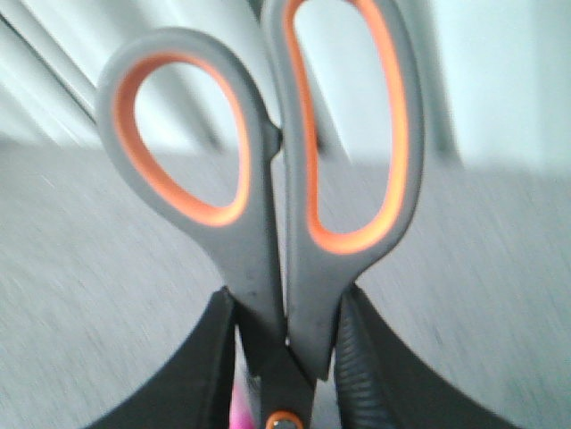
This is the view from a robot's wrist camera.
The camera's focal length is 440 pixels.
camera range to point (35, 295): 524 mm
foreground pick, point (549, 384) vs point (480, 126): point (549, 384)
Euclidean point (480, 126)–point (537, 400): 223 mm
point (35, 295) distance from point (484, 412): 573 mm
